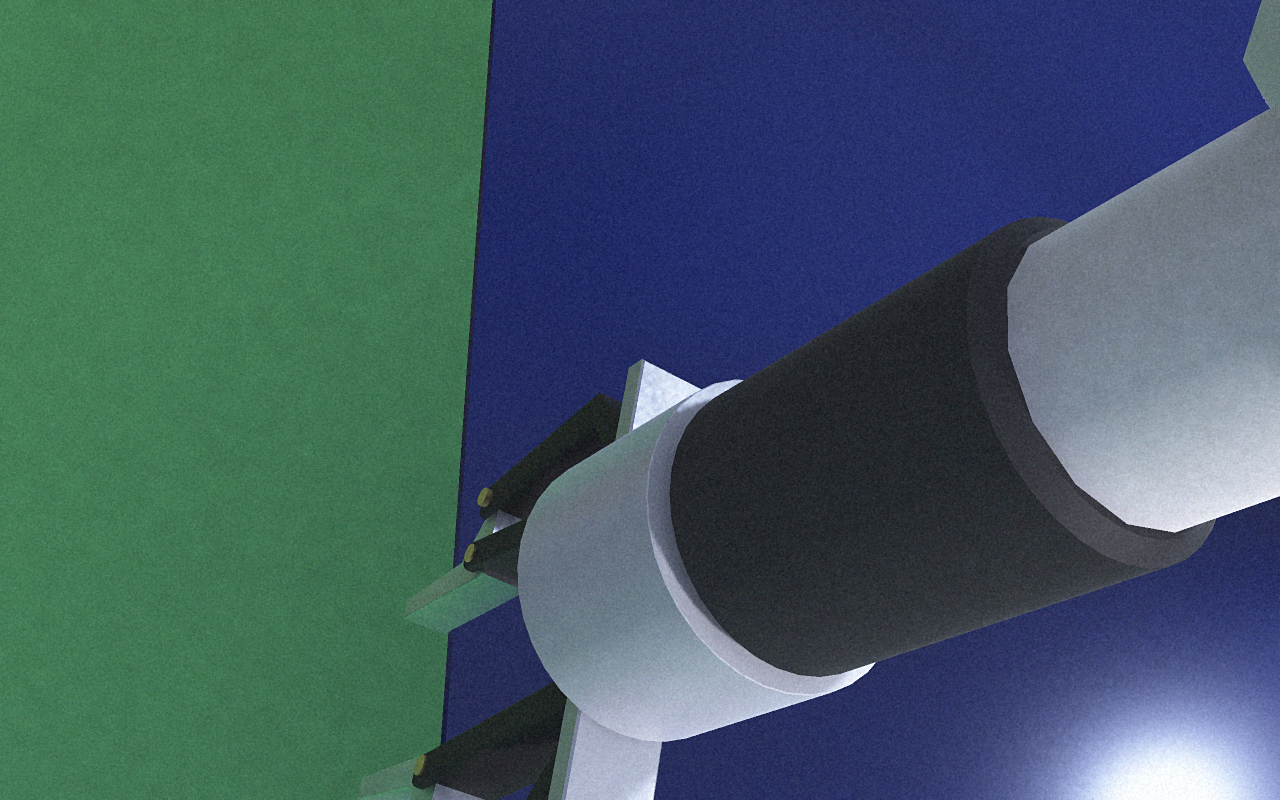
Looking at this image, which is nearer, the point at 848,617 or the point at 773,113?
the point at 848,617

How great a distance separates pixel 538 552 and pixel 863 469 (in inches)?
3.24

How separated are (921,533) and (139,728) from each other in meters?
1.07

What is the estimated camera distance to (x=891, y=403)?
20.3 centimetres

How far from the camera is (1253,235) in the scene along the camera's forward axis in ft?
0.54

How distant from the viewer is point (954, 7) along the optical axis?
722mm

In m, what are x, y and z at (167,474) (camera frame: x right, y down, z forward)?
(-0.402, 0.063, 1.271)

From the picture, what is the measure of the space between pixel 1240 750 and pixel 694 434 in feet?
1.25

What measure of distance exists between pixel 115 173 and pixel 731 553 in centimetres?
132.6

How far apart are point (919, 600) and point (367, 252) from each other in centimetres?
122.8

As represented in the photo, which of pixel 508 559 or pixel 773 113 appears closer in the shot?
pixel 508 559

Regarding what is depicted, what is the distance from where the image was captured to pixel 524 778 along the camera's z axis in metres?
0.31

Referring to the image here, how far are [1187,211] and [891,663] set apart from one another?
39.7cm

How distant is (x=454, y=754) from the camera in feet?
1.02

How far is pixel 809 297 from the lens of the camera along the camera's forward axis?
633 millimetres

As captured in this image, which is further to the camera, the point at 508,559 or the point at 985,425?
the point at 508,559

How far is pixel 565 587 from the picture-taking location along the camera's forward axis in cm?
26.2

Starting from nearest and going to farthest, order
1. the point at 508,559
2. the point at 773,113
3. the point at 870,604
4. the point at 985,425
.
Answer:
the point at 985,425, the point at 870,604, the point at 508,559, the point at 773,113

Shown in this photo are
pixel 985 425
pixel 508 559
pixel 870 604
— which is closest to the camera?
pixel 985 425

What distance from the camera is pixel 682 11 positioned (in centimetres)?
71.3

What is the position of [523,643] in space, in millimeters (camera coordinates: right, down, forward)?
(-43, 90, 550)

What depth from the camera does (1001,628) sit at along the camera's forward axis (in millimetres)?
561

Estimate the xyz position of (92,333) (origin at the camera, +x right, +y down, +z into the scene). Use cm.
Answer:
(-49.1, -6.0, 133.8)
